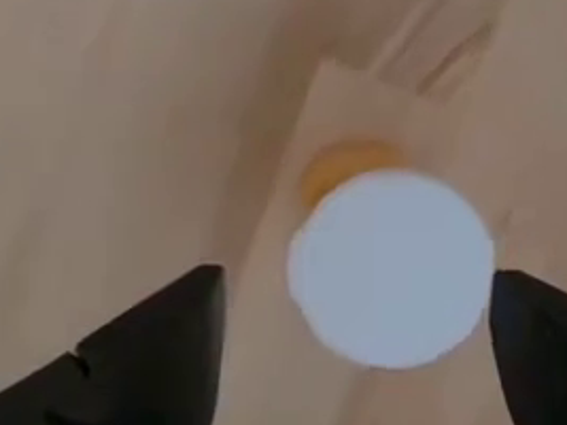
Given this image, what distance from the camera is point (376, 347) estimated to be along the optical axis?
0.517 feet

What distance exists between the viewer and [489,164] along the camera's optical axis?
218 millimetres

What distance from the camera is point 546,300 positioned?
0.298ft

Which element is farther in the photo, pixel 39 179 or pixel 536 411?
pixel 39 179

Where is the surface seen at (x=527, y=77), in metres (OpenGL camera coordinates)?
(0.077, 0.042, -0.211)

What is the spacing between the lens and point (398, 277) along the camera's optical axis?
15.4cm

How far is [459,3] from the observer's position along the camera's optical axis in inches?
8.07

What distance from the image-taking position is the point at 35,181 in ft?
0.709

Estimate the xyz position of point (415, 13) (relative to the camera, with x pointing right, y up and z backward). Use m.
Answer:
(0.040, 0.060, -0.205)

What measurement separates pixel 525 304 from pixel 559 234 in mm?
146

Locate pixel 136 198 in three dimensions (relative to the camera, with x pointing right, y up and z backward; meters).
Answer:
(-0.046, 0.004, -0.218)

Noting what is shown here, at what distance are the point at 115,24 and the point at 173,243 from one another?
0.070 m

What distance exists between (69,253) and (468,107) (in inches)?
5.31

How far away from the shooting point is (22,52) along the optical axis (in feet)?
0.675

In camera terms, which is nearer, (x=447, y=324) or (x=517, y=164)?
(x=447, y=324)

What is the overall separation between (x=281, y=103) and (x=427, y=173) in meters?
0.052

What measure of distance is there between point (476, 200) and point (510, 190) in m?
0.012

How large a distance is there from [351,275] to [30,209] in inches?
4.54

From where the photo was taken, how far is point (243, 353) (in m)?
0.233

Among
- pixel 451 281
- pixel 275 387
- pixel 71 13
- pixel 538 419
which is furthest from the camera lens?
pixel 275 387

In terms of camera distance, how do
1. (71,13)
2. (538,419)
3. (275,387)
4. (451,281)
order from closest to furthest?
(538,419) → (451,281) → (71,13) → (275,387)

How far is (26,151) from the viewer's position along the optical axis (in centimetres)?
21.4

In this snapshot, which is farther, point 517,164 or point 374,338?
point 517,164
